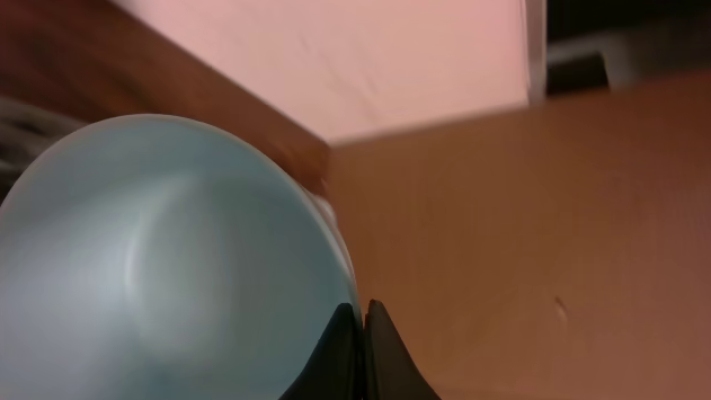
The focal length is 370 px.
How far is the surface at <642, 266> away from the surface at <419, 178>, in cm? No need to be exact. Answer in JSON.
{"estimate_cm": 31}
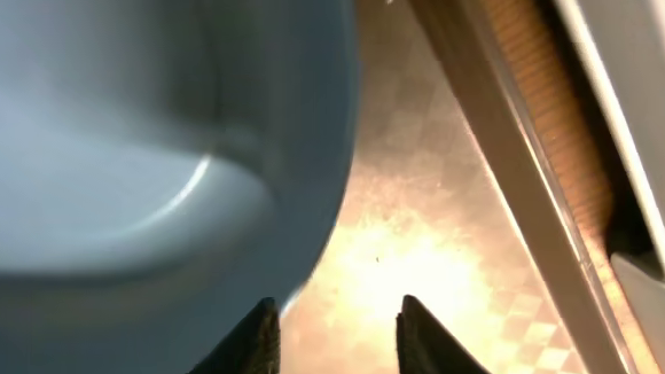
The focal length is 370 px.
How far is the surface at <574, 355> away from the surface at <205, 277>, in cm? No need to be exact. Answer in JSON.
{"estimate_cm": 17}
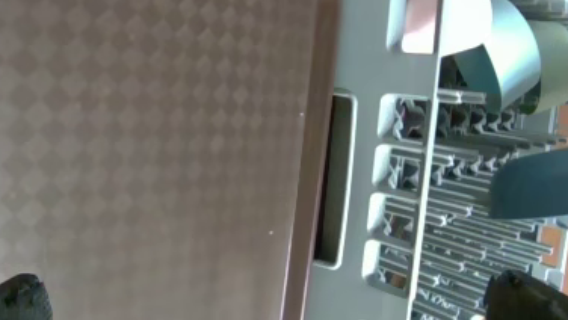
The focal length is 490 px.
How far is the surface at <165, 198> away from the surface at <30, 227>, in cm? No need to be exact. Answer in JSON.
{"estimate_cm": 9}
